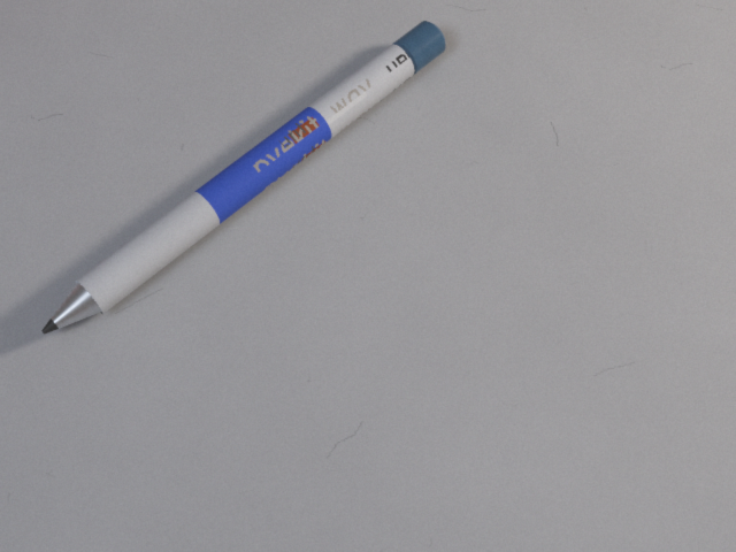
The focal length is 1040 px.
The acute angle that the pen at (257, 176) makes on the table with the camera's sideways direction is 44°.
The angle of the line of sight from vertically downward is 30°.
